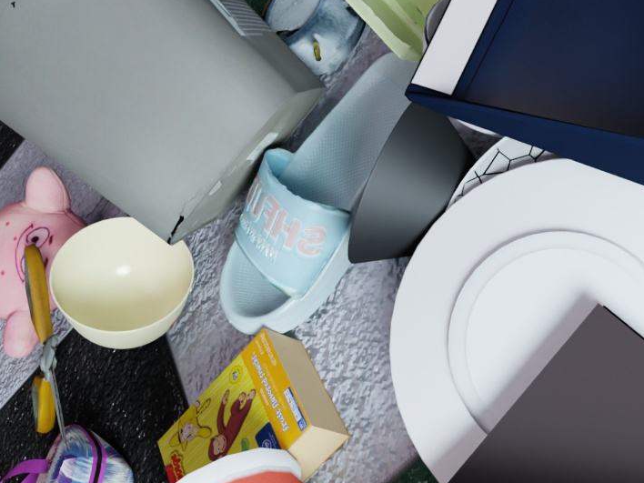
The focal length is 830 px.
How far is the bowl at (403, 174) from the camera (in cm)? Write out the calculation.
Endpoints: (446, 116), (358, 263)
Physical size ≈ 11.1 cm
Size in pixels = sqrt((446 - 358)^2 + (263 - 116)^2) = 171 px
Depth = focal length * physical size / size in pixels = 830 * 11.1 / 171 = 53.9 cm
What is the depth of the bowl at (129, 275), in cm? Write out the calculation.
Endpoints: (48, 280), (193, 280)
Physical size ≈ 12.6 cm
Size in pixels = 193 - 48 = 145 px
Depth = focal length * physical size / size in pixels = 830 * 12.6 / 145 = 72.1 cm
